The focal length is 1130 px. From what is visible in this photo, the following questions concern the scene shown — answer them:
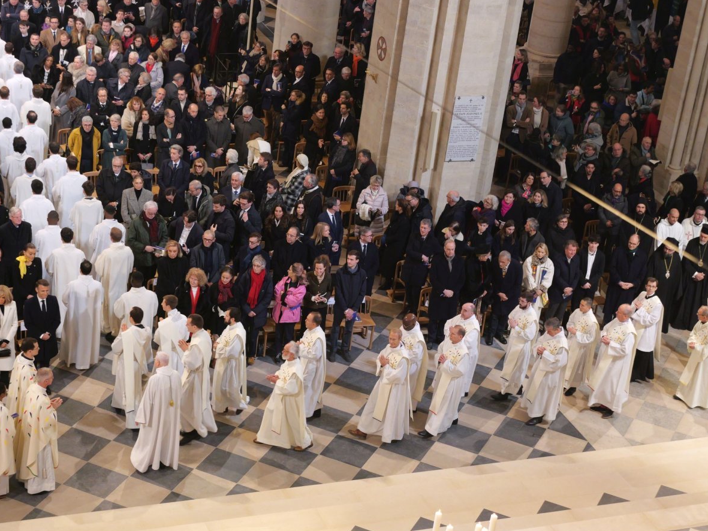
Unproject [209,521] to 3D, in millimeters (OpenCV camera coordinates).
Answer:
(-1411, 2503, 11023)

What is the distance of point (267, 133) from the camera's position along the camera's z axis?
20178 mm

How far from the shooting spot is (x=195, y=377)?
1264cm

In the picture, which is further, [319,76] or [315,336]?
[319,76]

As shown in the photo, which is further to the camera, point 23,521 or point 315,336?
point 315,336

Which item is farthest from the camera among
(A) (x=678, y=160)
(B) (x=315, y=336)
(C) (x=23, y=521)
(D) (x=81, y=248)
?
(A) (x=678, y=160)

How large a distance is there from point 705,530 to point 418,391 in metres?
3.95

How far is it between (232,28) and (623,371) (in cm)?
1155

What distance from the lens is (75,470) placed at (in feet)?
40.0

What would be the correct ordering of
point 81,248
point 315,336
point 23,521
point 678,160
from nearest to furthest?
point 23,521, point 315,336, point 81,248, point 678,160

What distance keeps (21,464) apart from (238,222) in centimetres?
496

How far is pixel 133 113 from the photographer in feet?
58.2

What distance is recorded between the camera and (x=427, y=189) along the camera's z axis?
17.5 metres

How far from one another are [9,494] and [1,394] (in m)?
1.28

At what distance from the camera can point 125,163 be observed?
58.4 ft

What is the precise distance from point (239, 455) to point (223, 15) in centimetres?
1153

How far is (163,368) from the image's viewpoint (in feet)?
39.5

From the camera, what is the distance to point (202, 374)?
12.8m

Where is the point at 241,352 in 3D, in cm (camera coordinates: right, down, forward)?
(-132, 102, 1324)

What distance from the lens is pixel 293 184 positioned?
16.3 meters

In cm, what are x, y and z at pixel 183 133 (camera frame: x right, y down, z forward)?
(-262, -204, 1740)

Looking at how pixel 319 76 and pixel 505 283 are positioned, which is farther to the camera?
pixel 319 76

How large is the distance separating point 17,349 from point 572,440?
6.97 m
